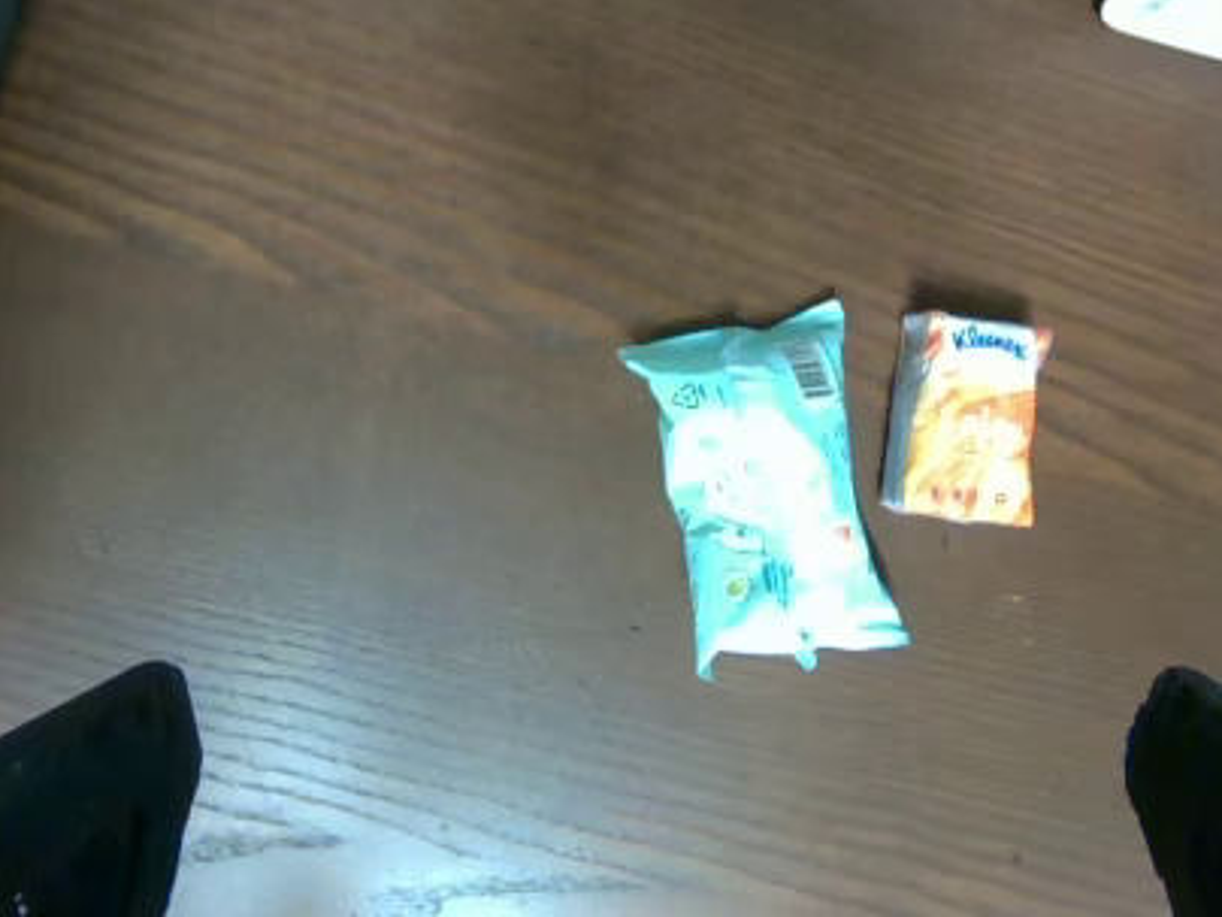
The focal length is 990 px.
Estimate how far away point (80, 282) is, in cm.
33.1
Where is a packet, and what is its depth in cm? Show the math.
Location: (748, 385)
Opposite edges: (731, 330), (808, 666)
Size in pixels = sqrt((808 - 731)**2 + (666 - 330)**2) = 345 px
True size ~ 12.0 cm
Depth = focal length * true size / size in pixels = 990 * 12.0 / 345 = 34.4 cm
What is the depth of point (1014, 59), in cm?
39.6
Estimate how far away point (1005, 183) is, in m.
0.39
